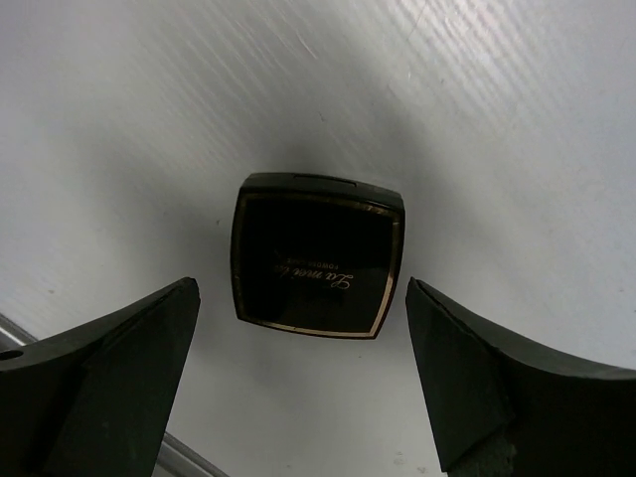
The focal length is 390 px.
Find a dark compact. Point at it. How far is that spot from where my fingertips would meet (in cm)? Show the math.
Where the fingertips would meet: at (301, 287), depth ≈ 14.9 cm
Dark compact: at (316, 238), depth ≈ 14.5 cm
Ahead = object depth - fingertip depth = 14.5 - 14.9 = -0.4 cm
Right of the fingertips ≈ 0.6 cm
Down from the fingertips ≈ -1.9 cm
Distance = √(ahead² + right² + down²) = √((-0.4)² + 0.6² + (-1.9)²) = 2.0 cm
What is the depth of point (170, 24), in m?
0.132
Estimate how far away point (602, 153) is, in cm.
13.9
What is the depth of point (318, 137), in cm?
14.6
